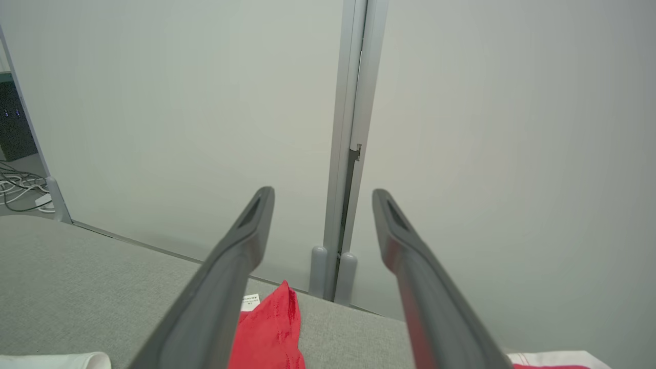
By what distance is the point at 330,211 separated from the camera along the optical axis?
0.549 meters

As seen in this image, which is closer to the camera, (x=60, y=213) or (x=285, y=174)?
(x=285, y=174)

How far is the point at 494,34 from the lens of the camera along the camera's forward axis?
359mm

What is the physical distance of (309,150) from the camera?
1.648 ft

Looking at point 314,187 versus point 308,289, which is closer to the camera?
point 314,187

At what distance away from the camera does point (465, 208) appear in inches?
18.26

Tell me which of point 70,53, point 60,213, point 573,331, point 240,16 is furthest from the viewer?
point 60,213

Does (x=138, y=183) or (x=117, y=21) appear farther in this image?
(x=138, y=183)

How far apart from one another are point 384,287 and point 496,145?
0.384 m

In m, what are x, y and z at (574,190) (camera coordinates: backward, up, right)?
(-0.404, -0.016, 0.421)

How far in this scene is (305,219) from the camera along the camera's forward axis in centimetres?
56.8

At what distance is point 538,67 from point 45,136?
120.3 centimetres

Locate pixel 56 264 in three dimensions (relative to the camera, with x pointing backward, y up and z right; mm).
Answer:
(-331, -116, -376)

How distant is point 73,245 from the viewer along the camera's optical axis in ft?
1.236

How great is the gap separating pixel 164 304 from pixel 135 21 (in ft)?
1.826

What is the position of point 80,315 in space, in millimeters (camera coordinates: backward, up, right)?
(-263, -150, -271)

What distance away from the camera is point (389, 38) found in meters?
0.396

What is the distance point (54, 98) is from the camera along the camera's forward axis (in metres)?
0.641

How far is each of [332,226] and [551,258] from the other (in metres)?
0.428

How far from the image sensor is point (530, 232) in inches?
17.64

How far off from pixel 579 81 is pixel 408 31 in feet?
0.866

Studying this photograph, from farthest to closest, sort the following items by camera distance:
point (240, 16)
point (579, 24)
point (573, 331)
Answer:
point (573, 331) > point (240, 16) > point (579, 24)

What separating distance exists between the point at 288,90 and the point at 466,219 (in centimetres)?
41.5
